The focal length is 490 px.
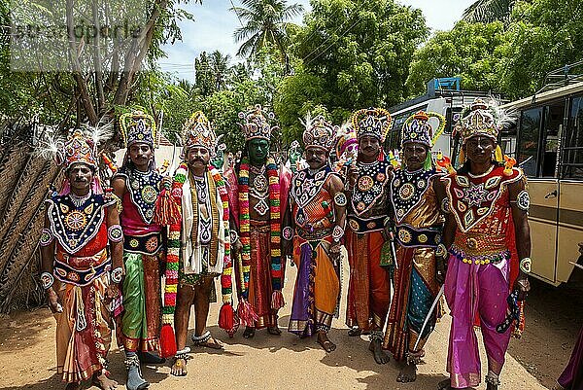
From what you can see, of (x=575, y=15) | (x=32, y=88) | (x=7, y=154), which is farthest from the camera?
(x=575, y=15)

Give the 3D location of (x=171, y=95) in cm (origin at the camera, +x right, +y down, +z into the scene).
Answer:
(-200, -165, 820)

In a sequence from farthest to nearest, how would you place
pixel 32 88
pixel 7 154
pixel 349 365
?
pixel 32 88 → pixel 7 154 → pixel 349 365

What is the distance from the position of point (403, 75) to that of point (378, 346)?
584 inches

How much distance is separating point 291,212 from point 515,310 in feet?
7.62

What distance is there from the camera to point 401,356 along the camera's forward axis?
4.37 m

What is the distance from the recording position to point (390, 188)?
4.55 m

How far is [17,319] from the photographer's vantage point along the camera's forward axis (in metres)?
5.93

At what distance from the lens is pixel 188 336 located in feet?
17.0

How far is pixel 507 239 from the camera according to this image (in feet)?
12.4

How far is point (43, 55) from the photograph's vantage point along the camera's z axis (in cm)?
644

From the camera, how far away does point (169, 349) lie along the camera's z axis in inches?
166

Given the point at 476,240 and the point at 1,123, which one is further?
the point at 1,123

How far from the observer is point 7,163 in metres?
6.10

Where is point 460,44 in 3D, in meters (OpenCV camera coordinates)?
(5.18, -4.63, 15.13)

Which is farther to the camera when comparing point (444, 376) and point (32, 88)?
point (32, 88)

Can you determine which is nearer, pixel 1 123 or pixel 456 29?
pixel 1 123

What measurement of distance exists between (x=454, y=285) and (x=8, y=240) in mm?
5206

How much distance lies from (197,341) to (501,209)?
122 inches

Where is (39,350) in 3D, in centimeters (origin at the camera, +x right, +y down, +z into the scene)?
(-255, 157, 499)

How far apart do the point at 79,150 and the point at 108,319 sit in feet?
4.48

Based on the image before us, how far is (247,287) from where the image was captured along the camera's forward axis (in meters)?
5.01

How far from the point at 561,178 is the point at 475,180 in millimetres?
2423
